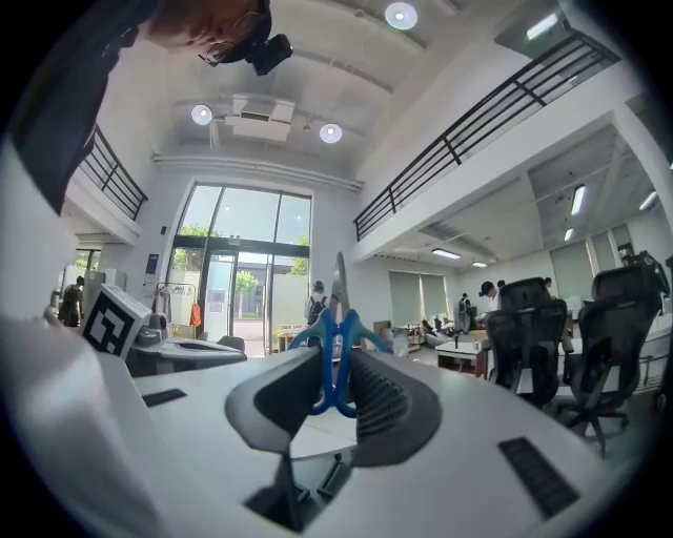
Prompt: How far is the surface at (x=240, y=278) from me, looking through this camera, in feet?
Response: 11.2 feet

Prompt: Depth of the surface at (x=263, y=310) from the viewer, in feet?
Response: 11.6 feet

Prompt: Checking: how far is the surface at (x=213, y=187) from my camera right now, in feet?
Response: 11.4 feet

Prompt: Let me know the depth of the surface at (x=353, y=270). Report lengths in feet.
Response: 14.2 feet

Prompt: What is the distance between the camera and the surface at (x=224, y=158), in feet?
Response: 10.0 feet

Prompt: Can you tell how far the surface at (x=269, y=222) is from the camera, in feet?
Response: 13.0 feet

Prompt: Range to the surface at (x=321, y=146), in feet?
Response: 13.5 feet

